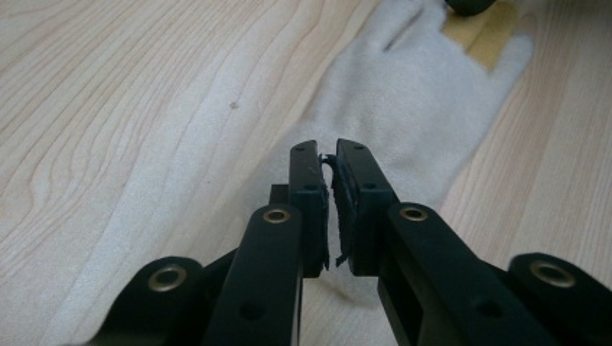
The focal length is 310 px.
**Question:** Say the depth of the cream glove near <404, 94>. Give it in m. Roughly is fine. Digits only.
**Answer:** 0.14

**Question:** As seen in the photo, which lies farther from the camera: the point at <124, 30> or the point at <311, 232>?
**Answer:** point at <124, 30>

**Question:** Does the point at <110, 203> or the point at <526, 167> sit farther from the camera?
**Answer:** point at <526, 167>

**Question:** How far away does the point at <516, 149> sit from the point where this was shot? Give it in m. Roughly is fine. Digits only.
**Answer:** 0.17

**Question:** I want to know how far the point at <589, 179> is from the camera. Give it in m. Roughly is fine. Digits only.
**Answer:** 0.17

